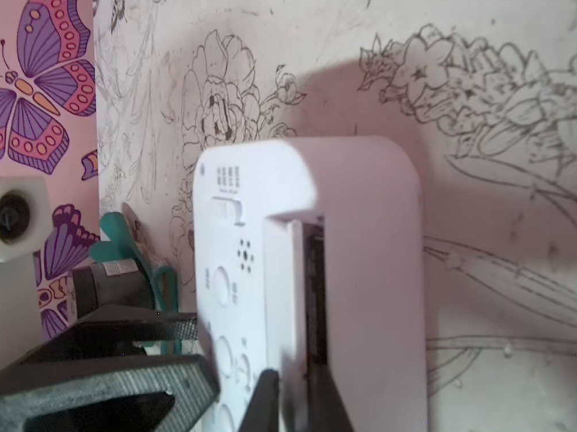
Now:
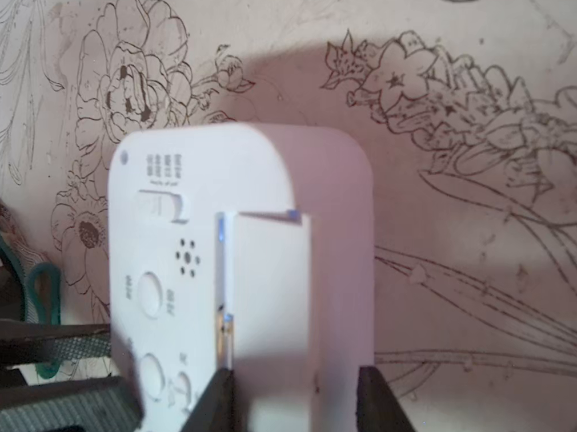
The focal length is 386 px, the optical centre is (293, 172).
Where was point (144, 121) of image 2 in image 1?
[228, 140]
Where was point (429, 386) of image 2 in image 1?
[472, 373]
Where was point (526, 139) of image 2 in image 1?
[544, 112]
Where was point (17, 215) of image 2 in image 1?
[148, 228]
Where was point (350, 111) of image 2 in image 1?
[383, 108]
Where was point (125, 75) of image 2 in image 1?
[213, 103]
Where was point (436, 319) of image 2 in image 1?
[473, 303]
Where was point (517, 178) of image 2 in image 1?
[540, 153]
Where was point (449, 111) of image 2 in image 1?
[469, 95]
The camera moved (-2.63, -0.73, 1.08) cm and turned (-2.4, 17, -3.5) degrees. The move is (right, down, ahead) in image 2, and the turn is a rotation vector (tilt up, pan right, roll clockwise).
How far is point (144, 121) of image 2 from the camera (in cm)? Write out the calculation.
Same point in image 1: (228, 140)
Lens distortion: small
Corrected for the turn = (228, 140) rotated by (2.4, -17, 3.5) degrees = (102, 111)
Disparity in x = 102 - 144 = -42 px
Pixels from centre = 102 - 293 = -191 px
Depth = (focal length · move right - pixels from centre · move ahead) / disparity = (386 · (-2.63) - (-191) · 1.08) / (-42) = (-1015.18 - (-206.28)) / (-42) = -808.9 / (-42) = 19.3 cm
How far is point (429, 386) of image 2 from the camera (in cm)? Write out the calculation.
Same point in image 1: (472, 373)
Lens distortion: small, but non-square pixels can throw off triangulation
Depth ≈ 11.2 cm
